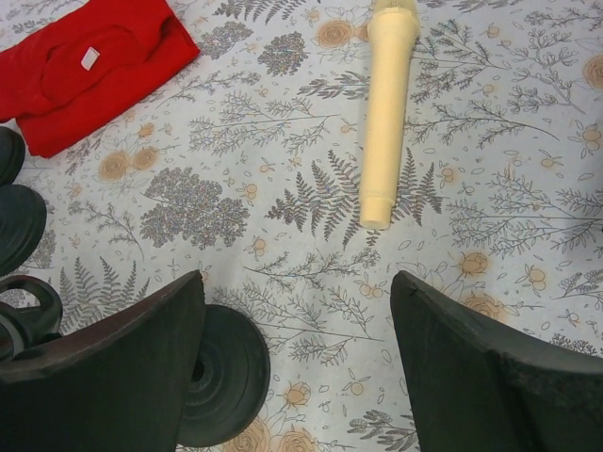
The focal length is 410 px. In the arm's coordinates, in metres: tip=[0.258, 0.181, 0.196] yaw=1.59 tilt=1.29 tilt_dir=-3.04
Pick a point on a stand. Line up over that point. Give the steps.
Stand: at (2, 228)
Spot straight below the gripper: (367, 345)
Offset right in the image ~ -0.388 m
Offset up in the image ~ 0.134 m
Image right, in the arm's axes = (cos(yaw), sin(yaw)) = (cos(1.59), sin(1.59)) = (-0.019, 1.000)
Image up, in the arm's axes = (-sin(yaw), cos(yaw)) = (-1.000, -0.019)
Move = offset right * image right + offset up * image up = -0.388 * (-0.019, 1.000) + 0.134 * (-1.000, -0.019) = (-0.127, -0.391) m
Target = tip + move = (0.258, 0.181) + (-0.127, -0.391) = (0.131, -0.210) m
Distance to move = sqrt((-0.127)**2 + (-0.391)**2) = 0.411 m
Lined up to begin with (within 0.02 m)? 0.411 >= 0.02, so no
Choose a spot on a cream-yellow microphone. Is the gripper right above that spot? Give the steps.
Cream-yellow microphone: at (393, 28)
Spot straight below the gripper: (367, 345)
Offset right in the image ~ 0.048 m
Offset up in the image ~ 0.274 m
Image right, in the arm's axes = (cos(yaw), sin(yaw)) = (cos(1.59), sin(1.59)) = (-0.019, 1.000)
Image up, in the arm's axes = (-sin(yaw), cos(yaw)) = (-1.000, -0.019)
Move = offset right * image right + offset up * image up = 0.048 * (-0.019, 1.000) + 0.274 * (-1.000, -0.019) = (-0.275, 0.043) m
Target = tip + move = (0.258, 0.181) + (-0.275, 0.043) = (-0.017, 0.224) m
Distance to move = sqrt((-0.275)**2 + 0.043**2) = 0.278 m
Lined up (within 0.02 m)? 0.278 >= 0.02, so no
